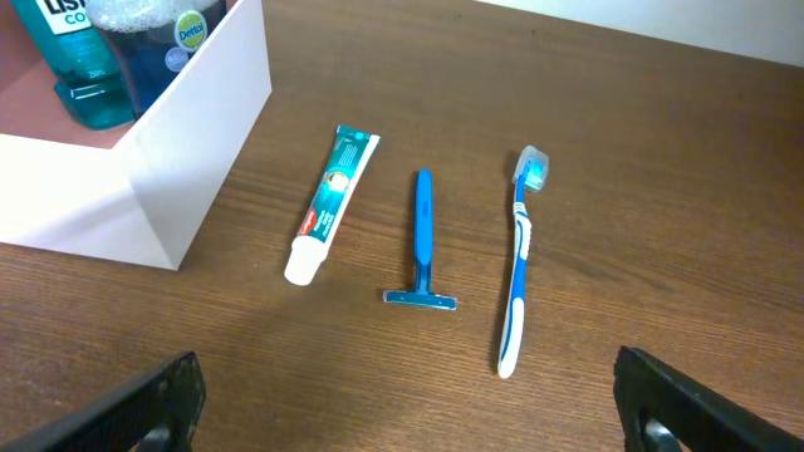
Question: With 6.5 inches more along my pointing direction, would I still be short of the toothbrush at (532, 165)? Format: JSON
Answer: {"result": true}

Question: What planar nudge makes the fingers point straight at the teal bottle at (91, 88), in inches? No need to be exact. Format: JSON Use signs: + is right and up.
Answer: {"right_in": -8, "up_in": 2}

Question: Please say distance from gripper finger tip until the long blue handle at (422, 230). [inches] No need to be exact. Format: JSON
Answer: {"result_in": 7}

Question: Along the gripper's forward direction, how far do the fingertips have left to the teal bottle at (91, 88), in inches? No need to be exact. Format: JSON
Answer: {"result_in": 8}

